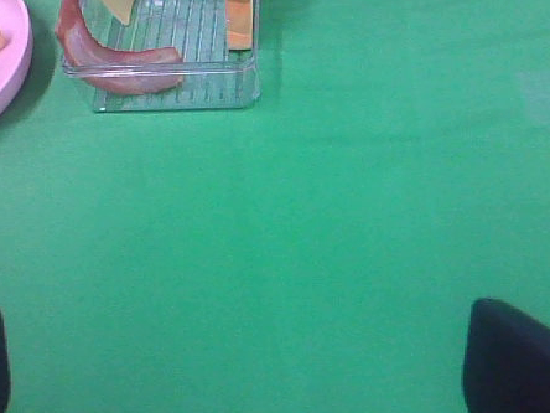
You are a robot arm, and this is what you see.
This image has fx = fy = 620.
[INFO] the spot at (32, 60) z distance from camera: 0.471 meters
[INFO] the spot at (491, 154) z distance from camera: 0.402 meters
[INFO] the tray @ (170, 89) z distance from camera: 0.428 meters
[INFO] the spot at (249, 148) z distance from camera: 0.413 meters
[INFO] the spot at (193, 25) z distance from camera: 0.481 meters
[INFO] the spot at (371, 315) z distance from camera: 0.348 meters
